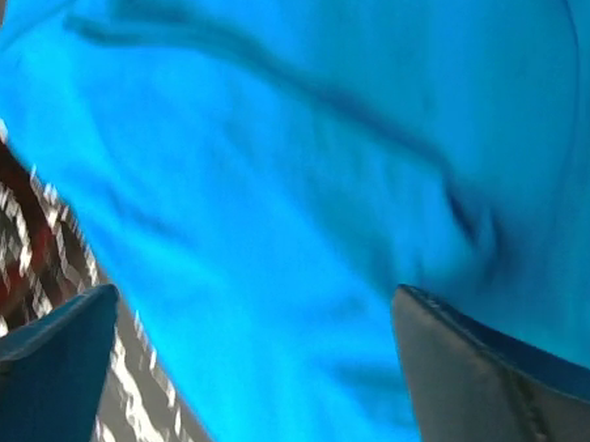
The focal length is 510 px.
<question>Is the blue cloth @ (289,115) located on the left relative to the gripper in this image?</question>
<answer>No</answer>
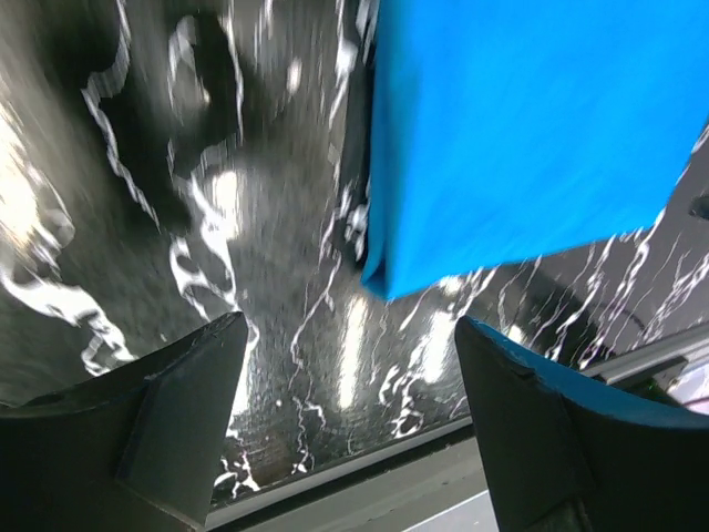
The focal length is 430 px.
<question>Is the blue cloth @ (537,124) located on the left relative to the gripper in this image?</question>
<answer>No</answer>
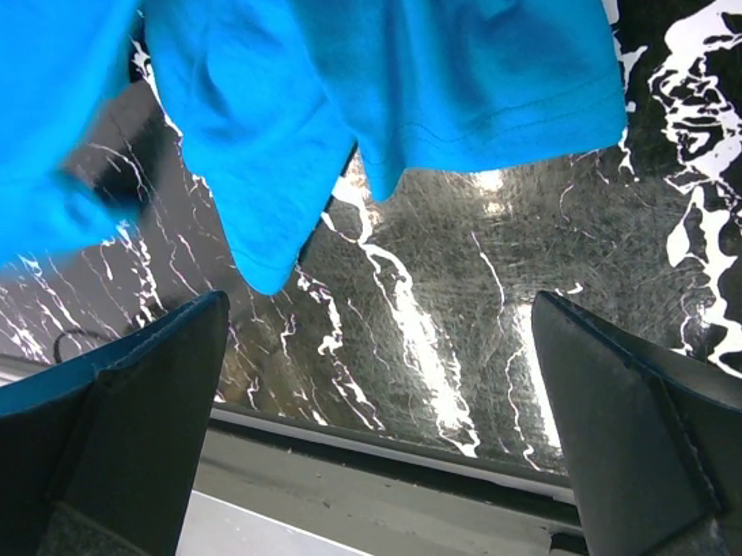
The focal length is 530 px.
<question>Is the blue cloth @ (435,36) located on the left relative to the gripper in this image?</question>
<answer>No</answer>
